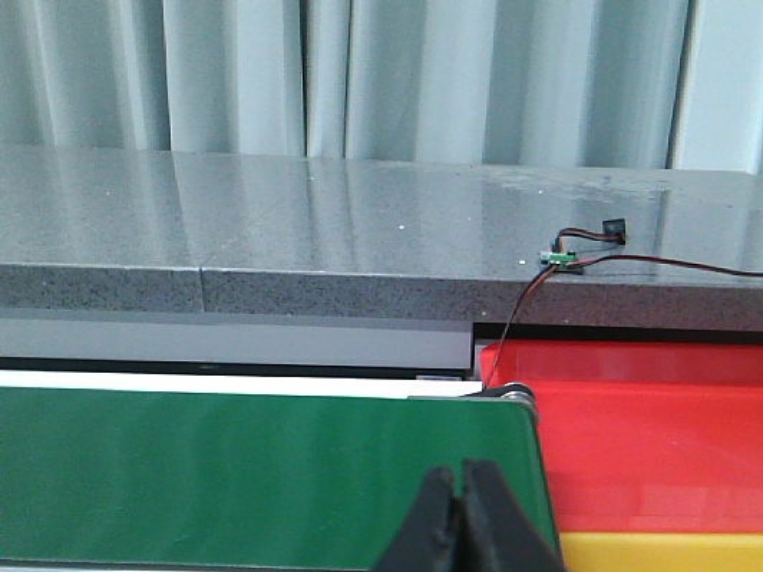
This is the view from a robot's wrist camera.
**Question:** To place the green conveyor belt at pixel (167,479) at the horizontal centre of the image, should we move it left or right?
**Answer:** Right.

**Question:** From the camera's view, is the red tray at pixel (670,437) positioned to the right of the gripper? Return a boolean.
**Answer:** True

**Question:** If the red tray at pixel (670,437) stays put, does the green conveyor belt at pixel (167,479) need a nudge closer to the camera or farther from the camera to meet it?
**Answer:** Farther.

